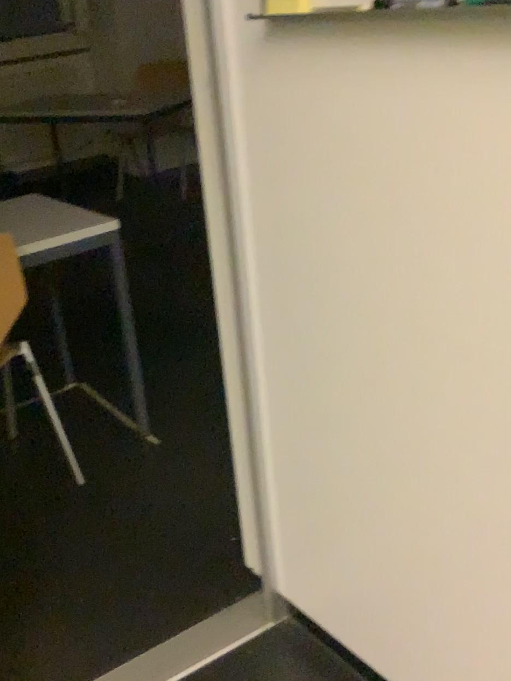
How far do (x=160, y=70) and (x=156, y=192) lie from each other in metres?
0.66

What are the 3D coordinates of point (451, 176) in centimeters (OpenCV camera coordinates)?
(26, -22, 119)

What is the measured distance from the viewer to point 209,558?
88.5 inches

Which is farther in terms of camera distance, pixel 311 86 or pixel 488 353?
pixel 311 86

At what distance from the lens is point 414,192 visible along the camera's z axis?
1.26 meters

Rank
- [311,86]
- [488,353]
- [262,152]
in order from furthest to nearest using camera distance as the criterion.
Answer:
[262,152], [311,86], [488,353]

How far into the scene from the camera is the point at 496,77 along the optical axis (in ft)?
3.57

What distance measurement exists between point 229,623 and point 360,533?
524 millimetres

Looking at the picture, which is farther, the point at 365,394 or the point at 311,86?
the point at 365,394

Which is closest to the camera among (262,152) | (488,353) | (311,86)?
(488,353)

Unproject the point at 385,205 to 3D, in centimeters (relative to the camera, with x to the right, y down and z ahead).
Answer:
(19, -20, 132)

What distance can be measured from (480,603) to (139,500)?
127 centimetres

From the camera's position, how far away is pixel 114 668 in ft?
6.19

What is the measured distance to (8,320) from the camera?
2.43m

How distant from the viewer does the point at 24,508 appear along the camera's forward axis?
249cm

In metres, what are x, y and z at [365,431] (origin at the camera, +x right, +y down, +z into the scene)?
(0.19, 0.16, 1.55)

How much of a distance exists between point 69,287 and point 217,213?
2.16m

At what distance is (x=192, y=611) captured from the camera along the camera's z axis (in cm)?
206

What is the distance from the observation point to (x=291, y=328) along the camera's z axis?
5.41 ft

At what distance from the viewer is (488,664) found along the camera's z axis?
4.79 feet

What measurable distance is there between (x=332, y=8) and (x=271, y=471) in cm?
95

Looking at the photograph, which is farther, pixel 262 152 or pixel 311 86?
pixel 262 152

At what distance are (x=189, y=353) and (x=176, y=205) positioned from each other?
1.61 meters
